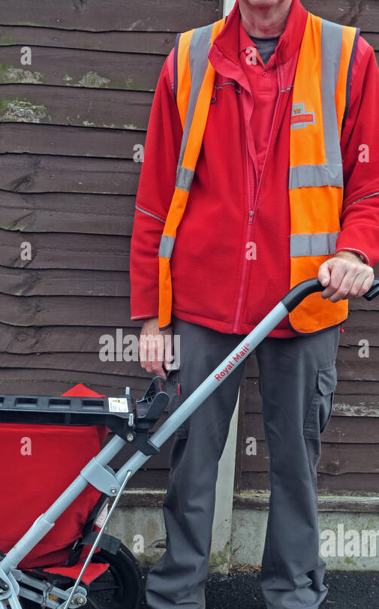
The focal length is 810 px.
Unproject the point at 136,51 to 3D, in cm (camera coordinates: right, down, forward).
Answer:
(-22, -105, 349)

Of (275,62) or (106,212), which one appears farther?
(106,212)

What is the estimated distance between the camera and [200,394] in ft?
8.24

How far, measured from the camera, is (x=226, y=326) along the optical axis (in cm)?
289

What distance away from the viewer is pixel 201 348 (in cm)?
296

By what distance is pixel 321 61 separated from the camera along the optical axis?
284 cm

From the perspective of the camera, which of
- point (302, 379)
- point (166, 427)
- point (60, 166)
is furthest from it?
point (60, 166)

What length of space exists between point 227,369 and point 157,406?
28cm

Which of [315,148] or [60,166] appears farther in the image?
[60,166]

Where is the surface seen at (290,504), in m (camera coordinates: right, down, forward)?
(0.39, 0.77, 3.09)

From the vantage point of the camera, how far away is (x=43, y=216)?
354 cm

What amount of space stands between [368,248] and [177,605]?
5.11 ft

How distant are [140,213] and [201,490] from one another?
3.51 ft

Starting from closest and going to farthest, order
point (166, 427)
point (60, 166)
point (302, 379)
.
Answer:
1. point (166, 427)
2. point (302, 379)
3. point (60, 166)

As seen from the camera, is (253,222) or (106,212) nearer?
(253,222)

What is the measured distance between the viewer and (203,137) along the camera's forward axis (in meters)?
2.87

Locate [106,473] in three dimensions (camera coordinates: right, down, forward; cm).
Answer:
(-25, 51, 242)

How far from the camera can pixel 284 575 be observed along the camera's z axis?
314 cm

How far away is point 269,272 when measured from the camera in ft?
9.36

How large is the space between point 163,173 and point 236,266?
0.45 meters

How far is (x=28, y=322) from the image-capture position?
3597mm

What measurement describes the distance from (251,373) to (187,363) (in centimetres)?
72

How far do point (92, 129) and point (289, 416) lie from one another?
149 cm
